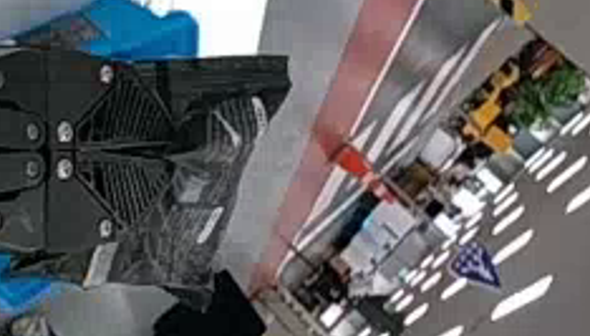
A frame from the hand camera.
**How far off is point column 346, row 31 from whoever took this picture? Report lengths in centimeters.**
327.8 centimeters

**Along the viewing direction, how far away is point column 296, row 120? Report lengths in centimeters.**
386.4 centimeters

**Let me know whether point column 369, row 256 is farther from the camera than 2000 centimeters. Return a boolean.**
False

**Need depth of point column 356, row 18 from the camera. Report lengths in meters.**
3.224 meters

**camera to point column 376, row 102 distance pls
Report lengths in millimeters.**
4935 millimeters

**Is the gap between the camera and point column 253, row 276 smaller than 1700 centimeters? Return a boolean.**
True

